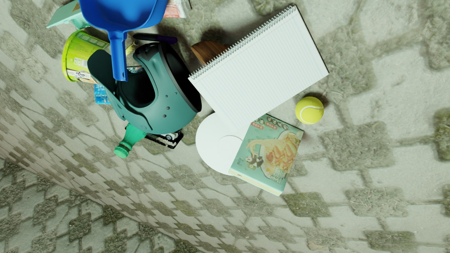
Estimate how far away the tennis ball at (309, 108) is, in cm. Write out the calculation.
Opposite edges: (295, 110), (323, 110)
Actual size ≈ 6.8 cm
Apparent size = 323 - 295 = 28 px
Focal length ≈ 320 px
Distance = focal length * actual size / apparent size = 320 * 6.8 / 28 = 77.7 cm
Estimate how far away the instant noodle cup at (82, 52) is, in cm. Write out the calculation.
Opposite edges: (93, 36), (71, 81)
Actual size ≈ 14.0 cm
Apparent size = sqrt((93 - 71)^2 + (81 - 36)^2) = 50 px
Distance = focal length * actual size / apparent size = 320 * 14.0 / 50 = 89.6 cm
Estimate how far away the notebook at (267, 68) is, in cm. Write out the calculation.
Opposite edges: (211, 107), (312, 38)
Actual size ≈ 25.3 cm
Apparent size = sqrt((312 - 211)^2 + (107 - 38)^2) = 122 px
Distance = focal length * actual size / apparent size = 320 * 25.3 / 122 = 66.4 cm
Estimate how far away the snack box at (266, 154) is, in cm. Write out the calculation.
Opposite edges: (283, 121), (254, 185)
Actual size ≈ 18.5 cm
Apparent size = sqrt((283 - 254)^2 + (185 - 121)^2) = 70 px
Distance = focal length * actual size / apparent size = 320 * 18.5 / 70 = 84.6 cm
